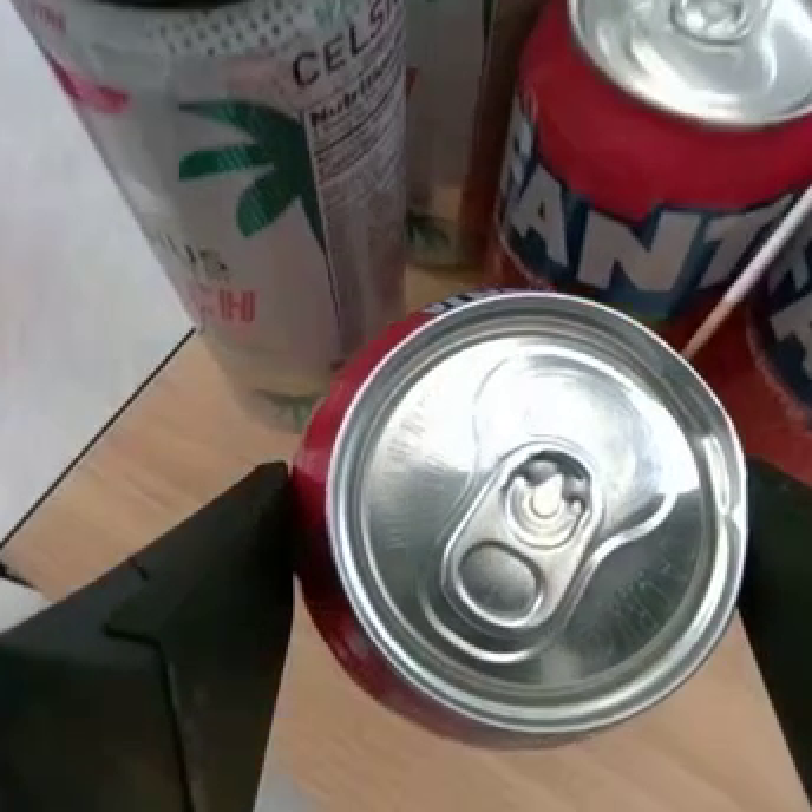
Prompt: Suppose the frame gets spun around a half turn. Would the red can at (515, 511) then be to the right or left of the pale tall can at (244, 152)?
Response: left

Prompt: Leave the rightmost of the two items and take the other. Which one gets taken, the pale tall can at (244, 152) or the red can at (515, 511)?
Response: the pale tall can

